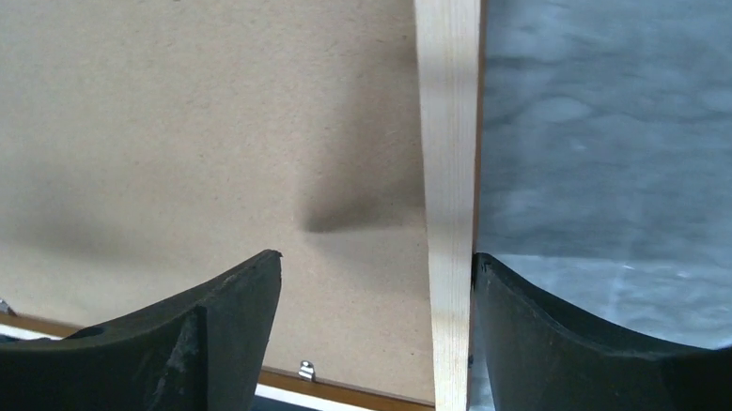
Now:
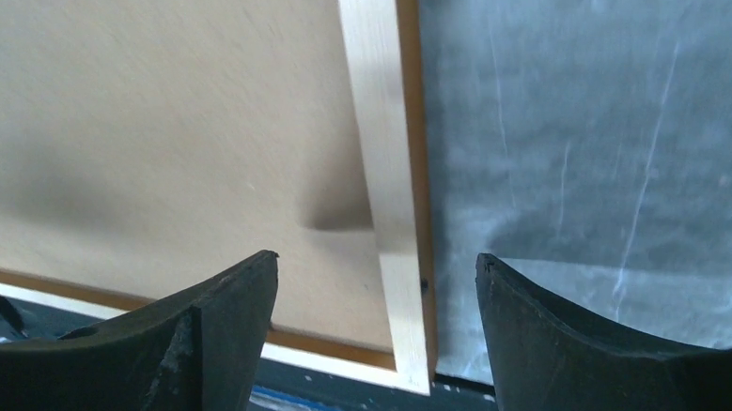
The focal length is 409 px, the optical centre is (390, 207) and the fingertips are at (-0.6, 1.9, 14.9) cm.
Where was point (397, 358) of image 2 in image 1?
[438, 409]
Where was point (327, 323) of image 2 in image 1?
[369, 376]
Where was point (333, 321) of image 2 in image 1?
[374, 374]
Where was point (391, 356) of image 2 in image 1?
[432, 407]
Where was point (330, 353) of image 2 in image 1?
[373, 406]
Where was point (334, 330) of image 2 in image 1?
[375, 384]
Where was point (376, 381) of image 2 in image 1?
out of view
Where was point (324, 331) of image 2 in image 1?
[366, 385]
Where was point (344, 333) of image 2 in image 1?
[385, 387]
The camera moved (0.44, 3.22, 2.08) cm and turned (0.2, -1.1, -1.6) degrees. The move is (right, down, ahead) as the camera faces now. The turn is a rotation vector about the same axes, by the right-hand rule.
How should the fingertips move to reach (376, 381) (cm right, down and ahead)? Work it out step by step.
In image 1: out of view, so can't triangulate
Depth ≈ 20.2 cm
Right of the camera = (x - centre x) × depth / focal length = (376 - 390) × 20.2 / 409 = -0.7 cm
Down from the camera = (y - centre y) × depth / focal length = (381 - 207) × 20.2 / 409 = 8.6 cm
Offset = (right, down, depth) - fingertips = (-0.7, 8.6, 20.2) - (-0.6, 1.9, 14.9) = (-0.1, 6.7, 5.3) cm
Would the fingertips close on that exact spot? no
